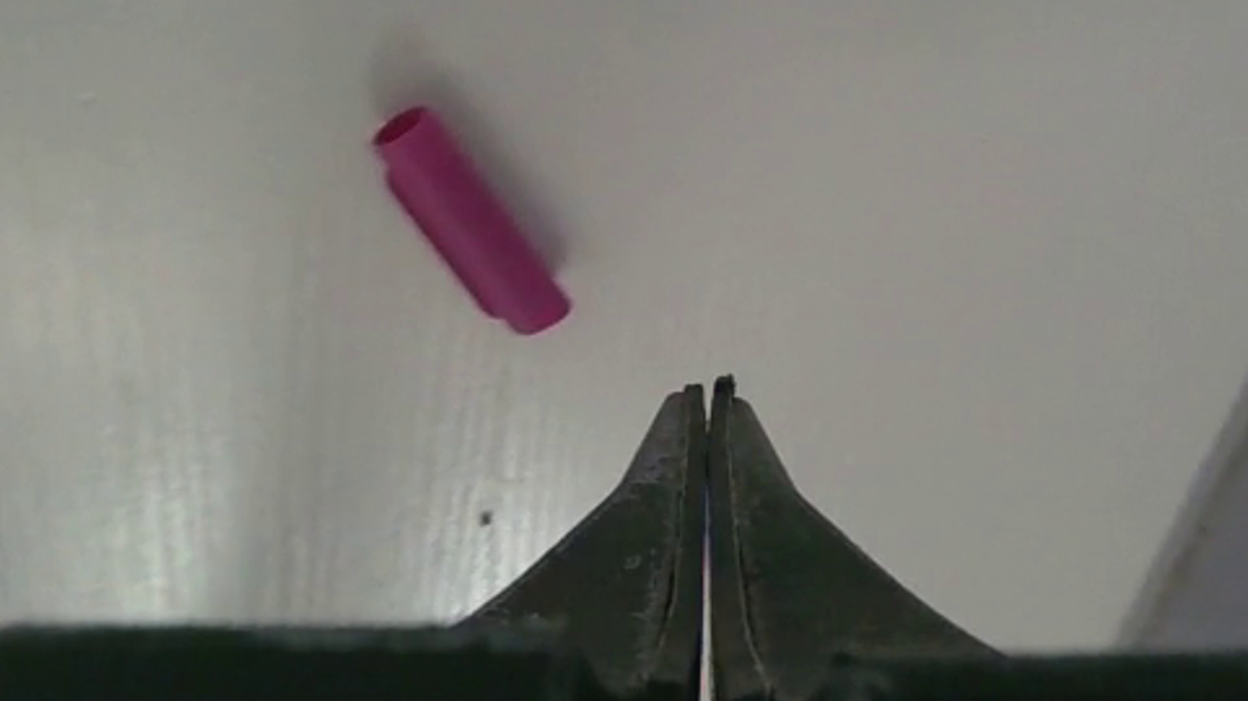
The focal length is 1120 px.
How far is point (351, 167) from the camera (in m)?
0.18
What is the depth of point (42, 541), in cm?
20.3
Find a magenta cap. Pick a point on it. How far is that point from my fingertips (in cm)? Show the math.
Where the fingertips would meet: at (708, 405), depth ~ 14.9 cm
Magenta cap: at (439, 188), depth ~ 17.2 cm
Ahead = object depth - fingertip depth = 17.2 - 14.9 = 2.3 cm
Right of the fingertips ~ -4.1 cm
Down from the fingertips ~ -3.1 cm
Distance = sqrt(ahead**2 + right**2 + down**2) = sqrt(2.3**2 + (-4.1)**2 + (-3.1)**2) = 5.6 cm
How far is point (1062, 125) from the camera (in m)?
0.20
